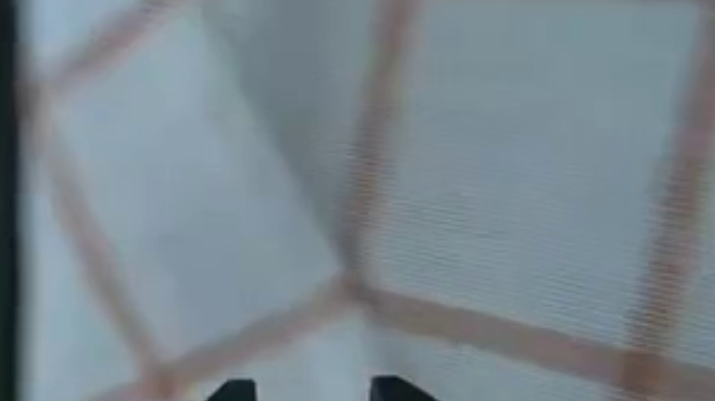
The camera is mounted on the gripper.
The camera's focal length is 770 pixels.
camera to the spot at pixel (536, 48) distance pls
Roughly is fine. 15 cm
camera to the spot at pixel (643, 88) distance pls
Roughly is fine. 14 cm
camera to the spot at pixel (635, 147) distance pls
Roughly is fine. 14 cm
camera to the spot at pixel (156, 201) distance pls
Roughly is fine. 17 cm
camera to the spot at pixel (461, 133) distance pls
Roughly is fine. 15 cm
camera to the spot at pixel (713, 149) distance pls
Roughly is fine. 13 cm
